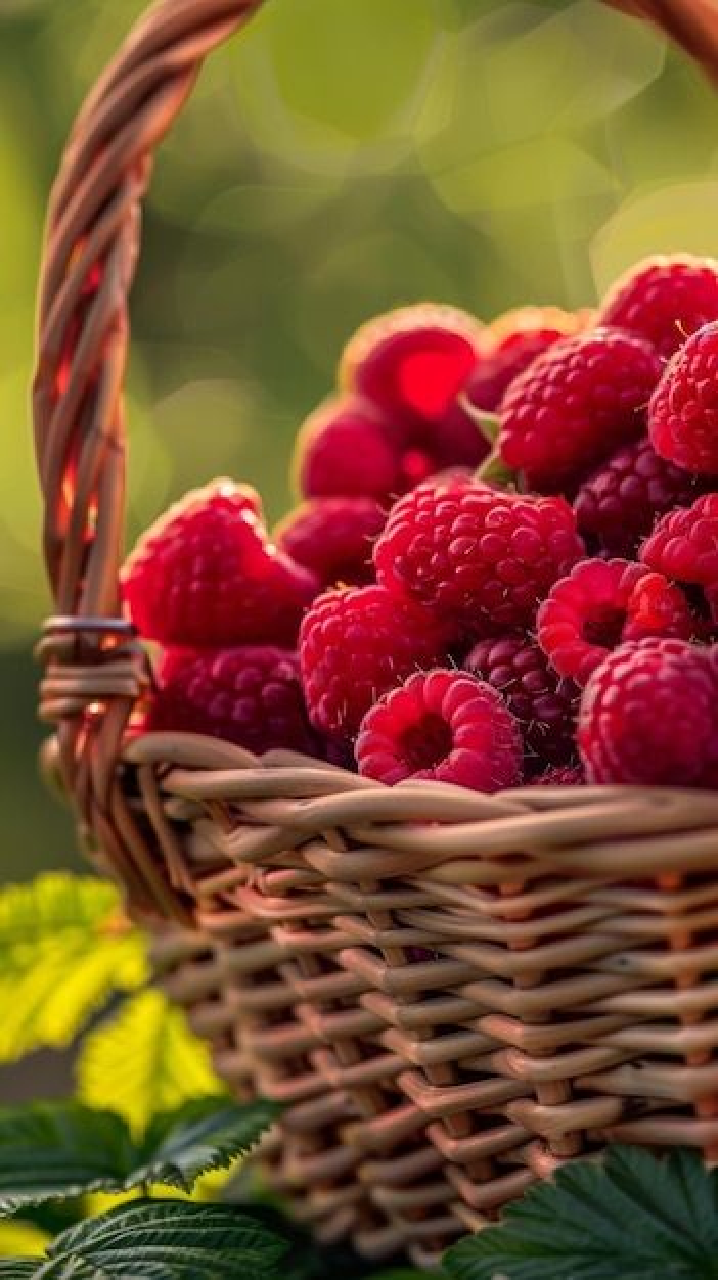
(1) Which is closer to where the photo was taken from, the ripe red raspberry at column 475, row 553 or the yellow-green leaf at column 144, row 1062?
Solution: the ripe red raspberry
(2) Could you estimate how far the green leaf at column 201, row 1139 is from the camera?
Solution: 25.2 cm
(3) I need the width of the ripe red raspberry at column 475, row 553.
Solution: 2.3 cm
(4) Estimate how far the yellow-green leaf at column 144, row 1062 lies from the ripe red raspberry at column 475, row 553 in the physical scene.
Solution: 9.6 cm
